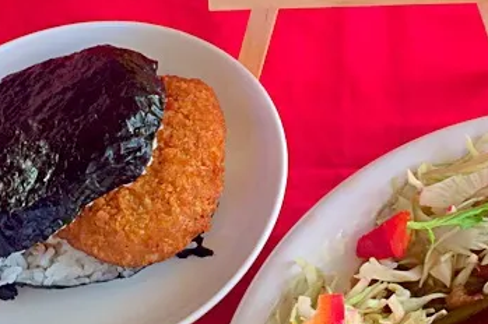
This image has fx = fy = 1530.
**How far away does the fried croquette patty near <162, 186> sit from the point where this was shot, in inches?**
Approx. 22.4 in.

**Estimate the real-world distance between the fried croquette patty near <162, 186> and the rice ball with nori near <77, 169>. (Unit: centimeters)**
Approx. 3.7 cm.

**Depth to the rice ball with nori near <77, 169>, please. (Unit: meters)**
Approx. 0.543 m.

